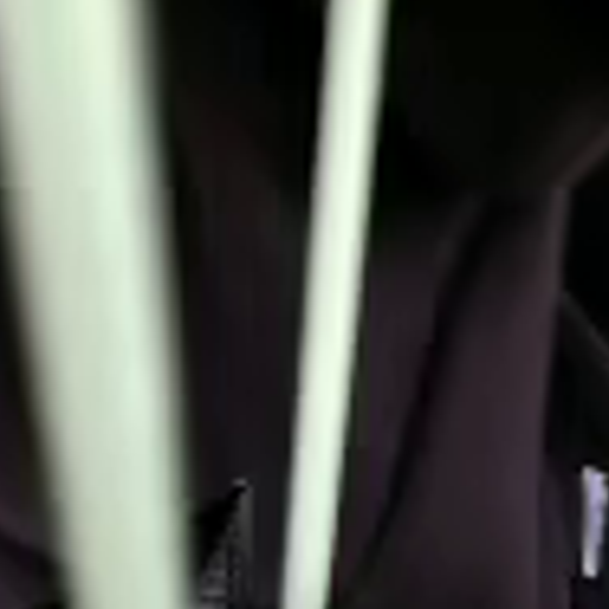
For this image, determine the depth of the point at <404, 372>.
271 millimetres

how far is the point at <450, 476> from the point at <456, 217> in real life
46 millimetres

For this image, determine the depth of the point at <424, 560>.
262 millimetres

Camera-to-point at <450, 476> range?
265 millimetres

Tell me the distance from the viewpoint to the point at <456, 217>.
274 millimetres

